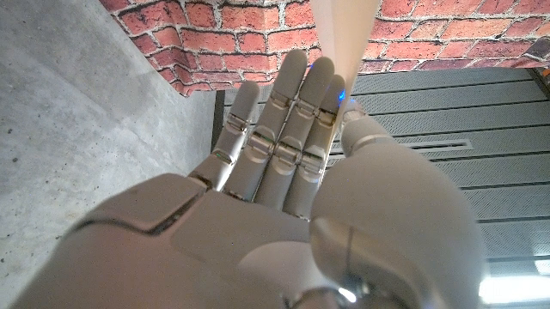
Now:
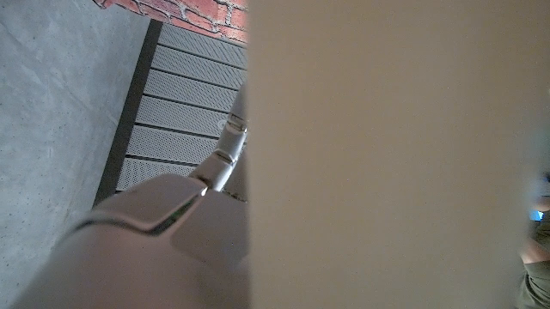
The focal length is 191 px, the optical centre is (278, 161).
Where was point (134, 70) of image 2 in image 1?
[212, 133]
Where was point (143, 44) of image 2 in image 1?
[215, 110]
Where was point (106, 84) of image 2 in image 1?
[196, 151]
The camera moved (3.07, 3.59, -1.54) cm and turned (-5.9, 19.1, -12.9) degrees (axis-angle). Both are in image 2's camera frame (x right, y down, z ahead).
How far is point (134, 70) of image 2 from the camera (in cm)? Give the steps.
Same point in image 1: (212, 133)
Lens distortion: small, but non-square pixels can throw off triangulation
Depth by eye ≈ 122.7 cm
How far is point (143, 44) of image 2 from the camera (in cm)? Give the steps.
Same point in image 1: (215, 110)
Lens distortion: small, but non-square pixels can throw off triangulation
Depth by eye ≈ 129.3 cm
